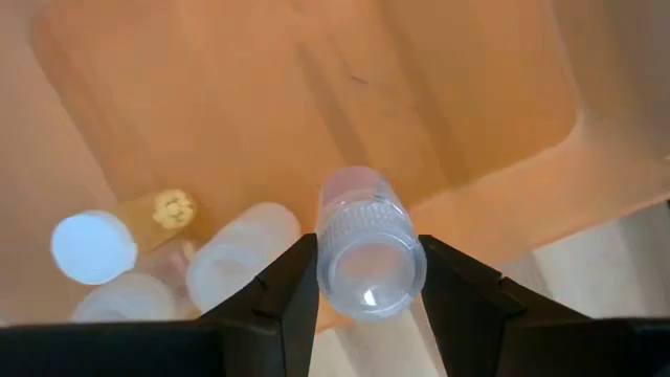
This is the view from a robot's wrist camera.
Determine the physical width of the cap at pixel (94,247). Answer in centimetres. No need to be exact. 3
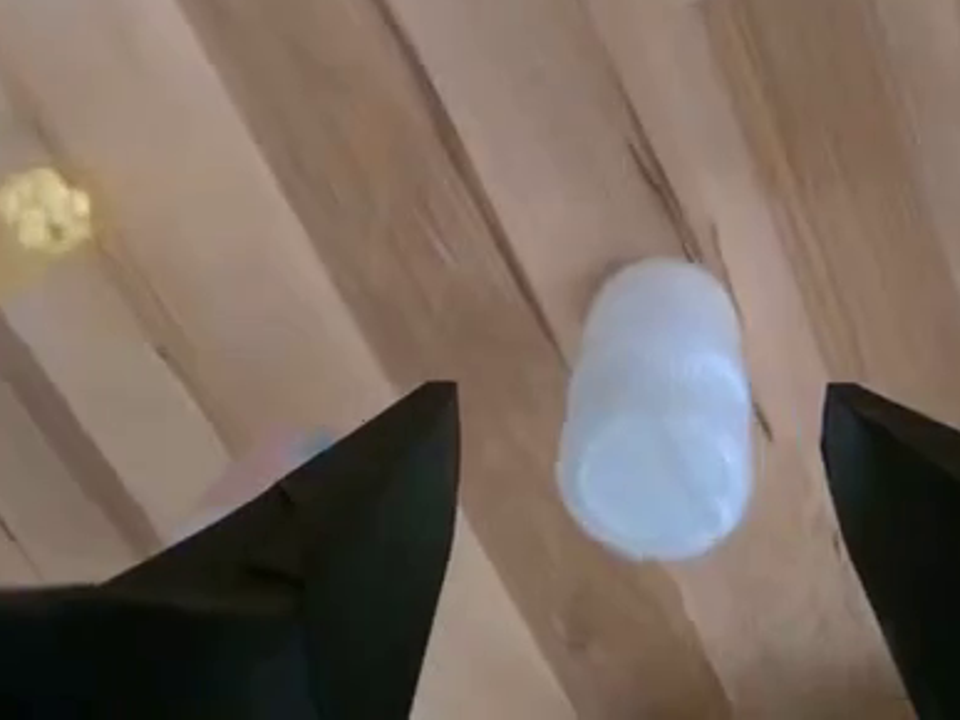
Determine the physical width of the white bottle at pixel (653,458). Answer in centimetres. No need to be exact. 3
